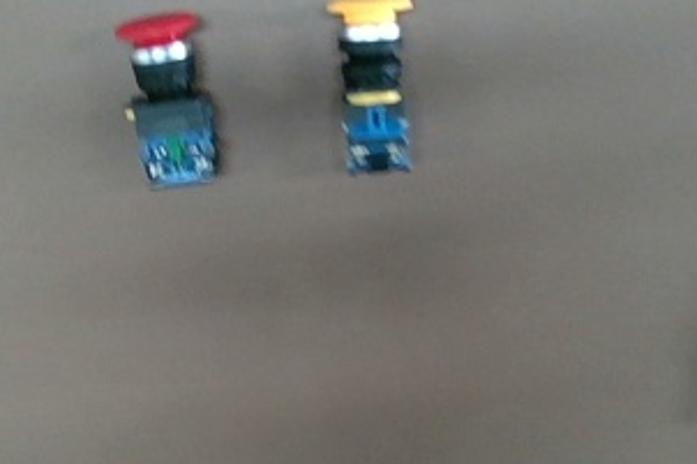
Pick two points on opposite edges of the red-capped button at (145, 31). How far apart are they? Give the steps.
Real size ≈ 3.7 cm
Edges: (116, 36), (196, 24)
Size in pixels = sqrt((196 - 116)^2 + (36 - 24)^2) = 81 px
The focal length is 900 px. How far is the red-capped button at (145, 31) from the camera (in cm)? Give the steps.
Depth = focal length * real size / size in pixels = 900 * 3.7 / 81 = 41.1 cm
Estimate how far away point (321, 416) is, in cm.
50.0
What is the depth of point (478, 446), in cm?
50.4
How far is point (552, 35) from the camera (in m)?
0.430
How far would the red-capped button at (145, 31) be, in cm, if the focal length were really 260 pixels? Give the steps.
Depth = focal length * real size / size in pixels = 260 * 3.7 / 81 = 11.9 cm
